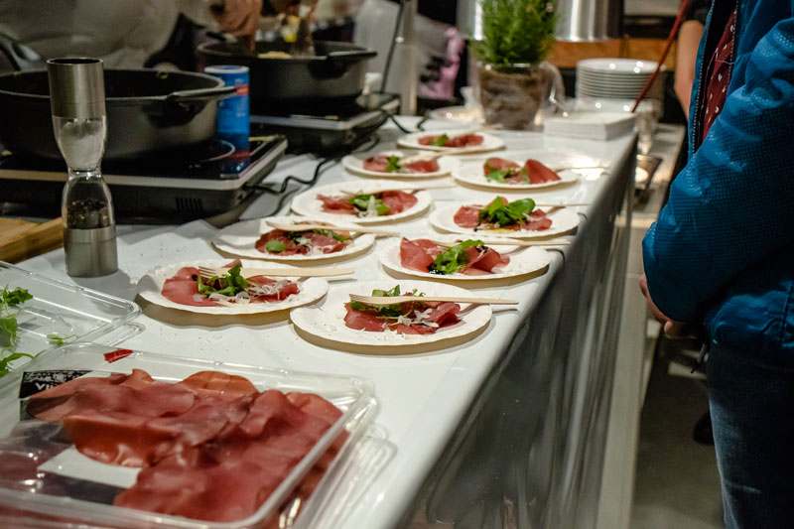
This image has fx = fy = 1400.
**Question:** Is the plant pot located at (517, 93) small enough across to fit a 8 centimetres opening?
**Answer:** No

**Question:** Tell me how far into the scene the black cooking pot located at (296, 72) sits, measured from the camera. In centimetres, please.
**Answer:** About 208.3 centimetres

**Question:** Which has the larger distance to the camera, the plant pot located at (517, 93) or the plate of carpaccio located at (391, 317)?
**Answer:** The plant pot

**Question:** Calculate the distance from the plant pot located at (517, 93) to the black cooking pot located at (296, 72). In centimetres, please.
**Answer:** About 51.1 centimetres

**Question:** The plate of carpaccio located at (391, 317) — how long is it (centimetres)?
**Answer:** About 19.5 centimetres

